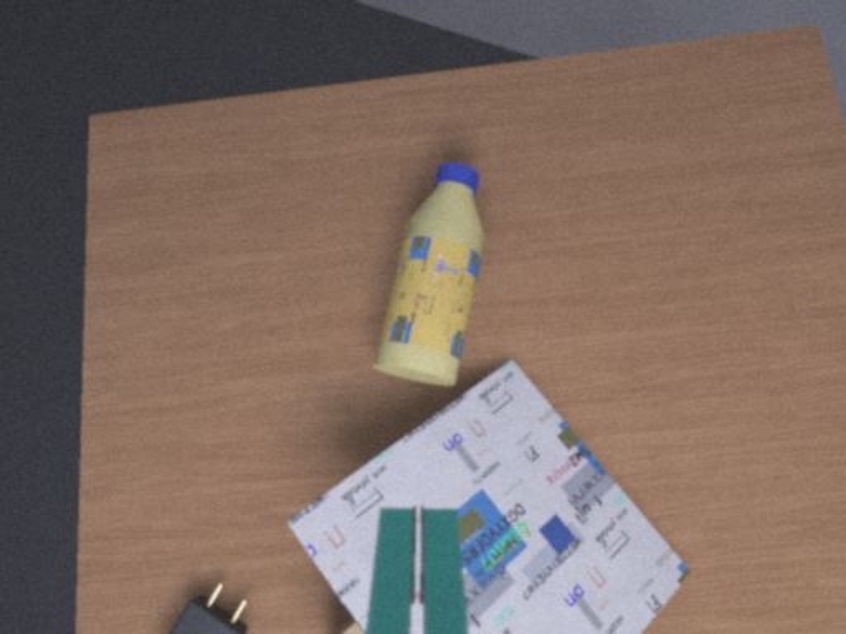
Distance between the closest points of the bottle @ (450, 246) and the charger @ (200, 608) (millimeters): 169
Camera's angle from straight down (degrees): 14
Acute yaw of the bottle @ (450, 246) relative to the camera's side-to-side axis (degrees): 78
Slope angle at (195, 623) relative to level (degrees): 0
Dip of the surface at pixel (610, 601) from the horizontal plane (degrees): 27
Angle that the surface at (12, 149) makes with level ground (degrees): 0
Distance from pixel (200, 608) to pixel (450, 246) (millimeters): 277
